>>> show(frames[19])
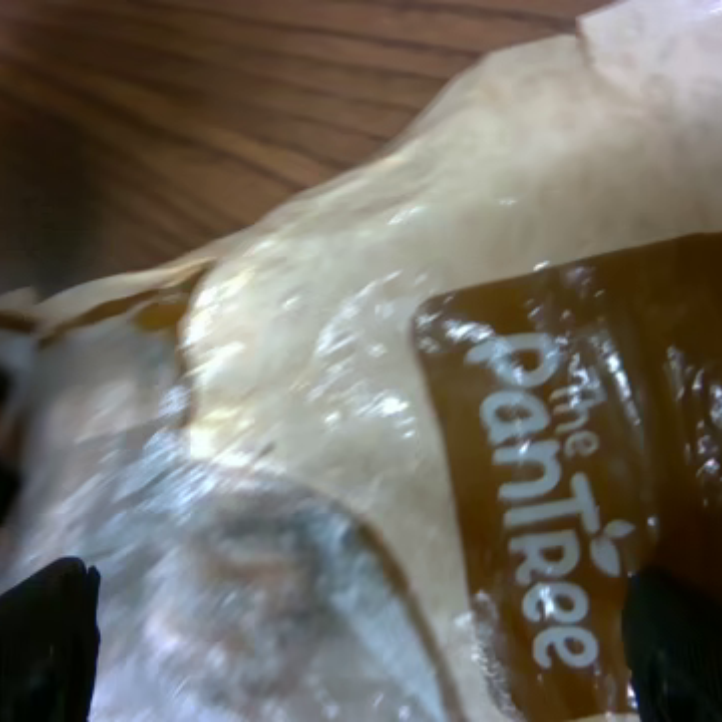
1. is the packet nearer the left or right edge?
Right
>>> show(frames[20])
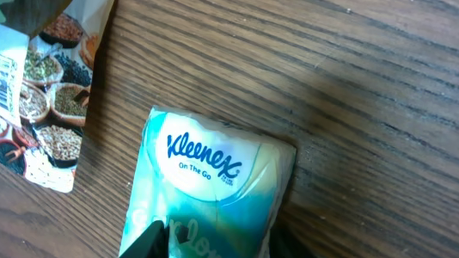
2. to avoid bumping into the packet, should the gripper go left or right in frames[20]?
Right
